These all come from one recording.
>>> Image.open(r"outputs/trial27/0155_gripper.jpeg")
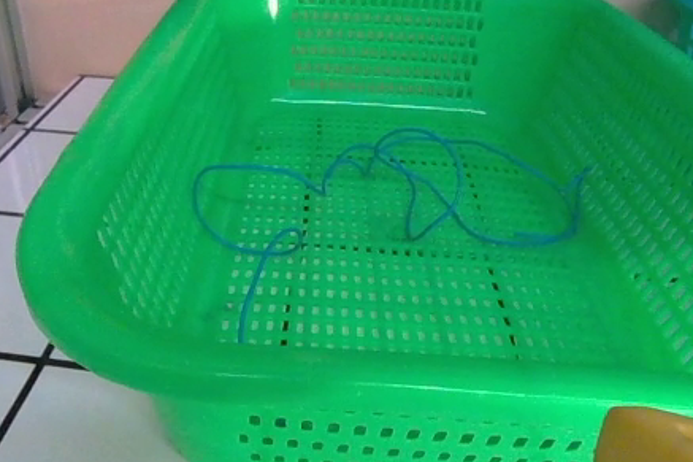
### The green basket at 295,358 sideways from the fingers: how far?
That's 3mm right.

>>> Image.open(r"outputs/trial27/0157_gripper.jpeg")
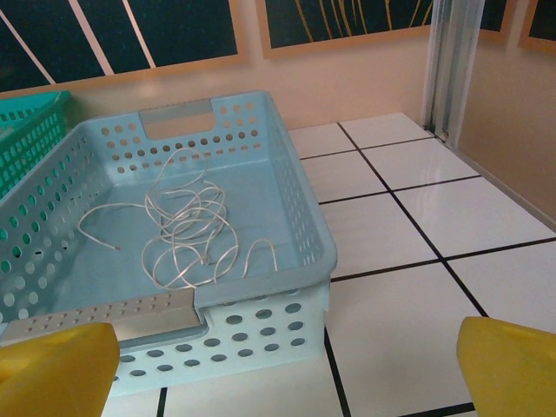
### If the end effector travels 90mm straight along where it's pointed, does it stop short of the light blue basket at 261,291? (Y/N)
N

